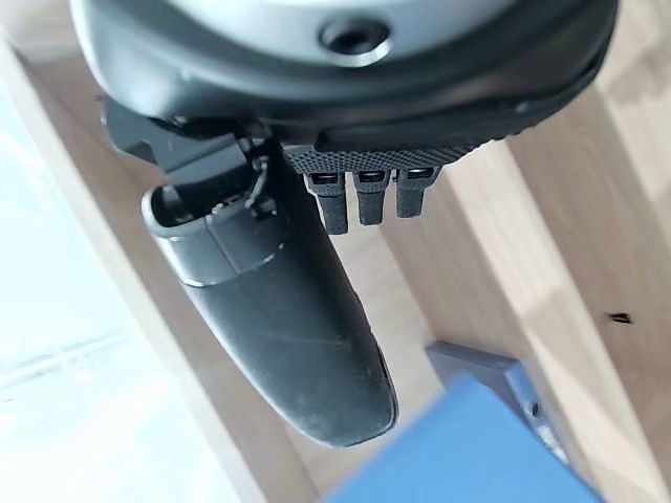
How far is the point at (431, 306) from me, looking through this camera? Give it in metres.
~0.469m.
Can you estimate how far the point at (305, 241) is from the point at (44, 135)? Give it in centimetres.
~20.9cm.
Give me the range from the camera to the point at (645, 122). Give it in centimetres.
~37.3cm.
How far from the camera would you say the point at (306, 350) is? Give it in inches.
~2.7in.
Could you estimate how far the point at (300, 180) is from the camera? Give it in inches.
~2.5in.
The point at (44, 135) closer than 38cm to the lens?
Yes.
